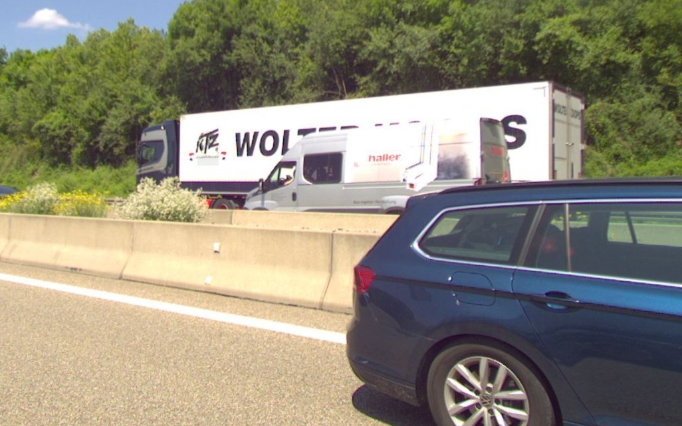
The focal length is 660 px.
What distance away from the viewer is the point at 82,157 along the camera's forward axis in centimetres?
5459

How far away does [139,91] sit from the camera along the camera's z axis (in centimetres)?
5011

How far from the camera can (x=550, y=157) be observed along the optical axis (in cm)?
1378

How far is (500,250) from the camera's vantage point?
14.4 ft

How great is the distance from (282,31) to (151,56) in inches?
498

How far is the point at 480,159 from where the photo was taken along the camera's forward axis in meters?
14.5

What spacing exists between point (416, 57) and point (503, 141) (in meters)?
23.4

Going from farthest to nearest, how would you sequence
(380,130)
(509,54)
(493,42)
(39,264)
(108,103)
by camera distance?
(108,103)
(493,42)
(509,54)
(380,130)
(39,264)

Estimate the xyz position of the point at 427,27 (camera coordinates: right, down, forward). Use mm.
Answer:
(5283, -11288, 41979)

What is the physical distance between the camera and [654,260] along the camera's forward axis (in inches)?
124

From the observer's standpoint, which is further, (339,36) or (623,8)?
(339,36)

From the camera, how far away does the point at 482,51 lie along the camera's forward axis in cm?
3586

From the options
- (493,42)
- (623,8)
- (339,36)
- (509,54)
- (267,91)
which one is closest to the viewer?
(623,8)

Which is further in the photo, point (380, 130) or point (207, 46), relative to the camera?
point (207, 46)

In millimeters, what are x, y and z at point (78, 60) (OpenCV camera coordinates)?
(-24551, -13803, 58804)

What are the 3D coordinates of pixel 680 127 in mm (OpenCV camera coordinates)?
(14504, -3680, 30921)

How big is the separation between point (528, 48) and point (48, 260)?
29945 millimetres

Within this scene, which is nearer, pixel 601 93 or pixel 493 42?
pixel 601 93

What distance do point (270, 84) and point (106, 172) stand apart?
1685 cm

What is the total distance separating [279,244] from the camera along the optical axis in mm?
7824

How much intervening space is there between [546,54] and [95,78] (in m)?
38.2

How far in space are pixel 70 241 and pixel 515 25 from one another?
1238 inches

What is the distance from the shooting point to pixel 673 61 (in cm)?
3138
